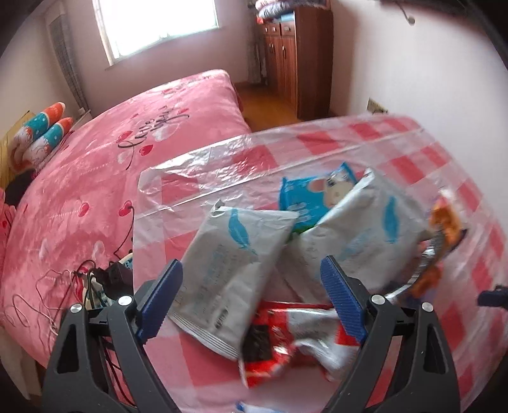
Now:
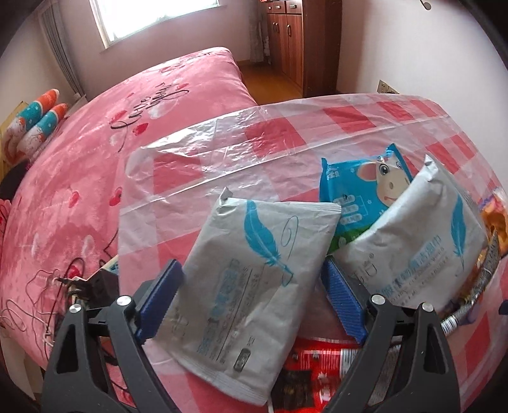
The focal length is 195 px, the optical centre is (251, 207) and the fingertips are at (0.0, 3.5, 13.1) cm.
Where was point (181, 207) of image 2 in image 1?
[182, 214]
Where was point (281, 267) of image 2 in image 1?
[250, 250]
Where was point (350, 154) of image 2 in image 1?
[313, 173]
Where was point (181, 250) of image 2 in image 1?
[182, 244]
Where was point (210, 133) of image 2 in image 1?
[205, 158]
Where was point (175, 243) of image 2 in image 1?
[177, 239]
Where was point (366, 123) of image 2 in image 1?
[333, 145]
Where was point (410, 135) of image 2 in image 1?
[375, 151]
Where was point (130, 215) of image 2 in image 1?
[143, 220]
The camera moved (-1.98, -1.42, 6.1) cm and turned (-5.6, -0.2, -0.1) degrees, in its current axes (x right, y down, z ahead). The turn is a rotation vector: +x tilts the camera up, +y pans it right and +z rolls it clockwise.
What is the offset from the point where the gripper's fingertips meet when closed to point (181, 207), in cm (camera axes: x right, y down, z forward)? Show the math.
Same point in image 1: (182, 214)
Lens distortion: small
Corrected for the turn = (182, 214) rotated by (5.6, 0.2, 0.1) degrees = (183, 195)
Disparity in y = 195 - 207 = -12 px
Pixels from centre = 195 - 207 = -12 px
Depth = (focal length * move down - pixels from centre * move ahead) / disparity = (195 * (-1.42) - (-12) * 6.1) / (-12) = (-276.9 - (-73.2)) / (-12) = -203.7 / (-12) = 17.0 cm
Right of the camera ~ -6.4 cm
Down from the camera ~ 0.0 cm
From the fingertips = (right, down, depth) - fingertips = (-6.4, 0.0, 17.0) - (0.0, 3.5, 13.1) = (-6.4, -3.5, 3.9) cm
Between the fingers? no
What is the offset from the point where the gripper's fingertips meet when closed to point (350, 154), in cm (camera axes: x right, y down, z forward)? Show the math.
Same point in image 1: (313, 173)
Lens distortion: too large to triangulate
Depth by eye ~ 18.2 cm
Right of the camera ~ 10.4 cm
Down from the camera ~ -5.6 cm
From the fingertips = (right, down, depth) - fingertips = (10.4, -5.6, 18.2) - (0.0, 3.5, 13.1) = (10.4, -9.1, 5.1) cm
Between the fingers? no
